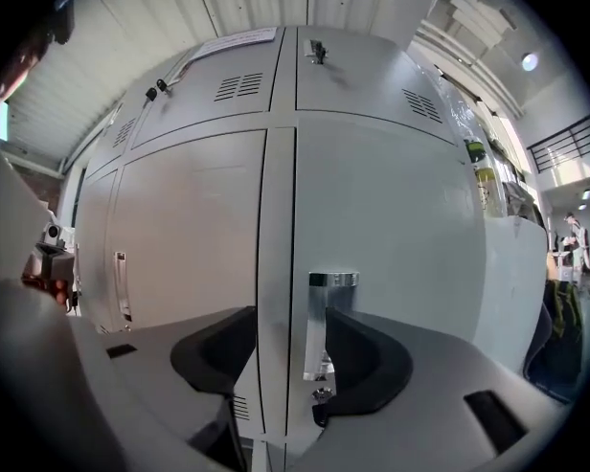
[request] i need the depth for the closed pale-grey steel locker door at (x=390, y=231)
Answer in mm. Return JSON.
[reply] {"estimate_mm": 125}
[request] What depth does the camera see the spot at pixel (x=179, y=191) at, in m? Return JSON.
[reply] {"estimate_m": 0.136}
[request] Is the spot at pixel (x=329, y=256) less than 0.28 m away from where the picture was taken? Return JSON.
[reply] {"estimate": true}
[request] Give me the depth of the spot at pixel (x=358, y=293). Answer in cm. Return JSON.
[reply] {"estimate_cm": 12.0}
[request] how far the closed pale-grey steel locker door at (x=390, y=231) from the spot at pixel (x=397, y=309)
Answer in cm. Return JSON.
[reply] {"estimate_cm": 7.9}
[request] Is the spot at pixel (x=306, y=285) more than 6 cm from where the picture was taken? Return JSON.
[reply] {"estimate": true}
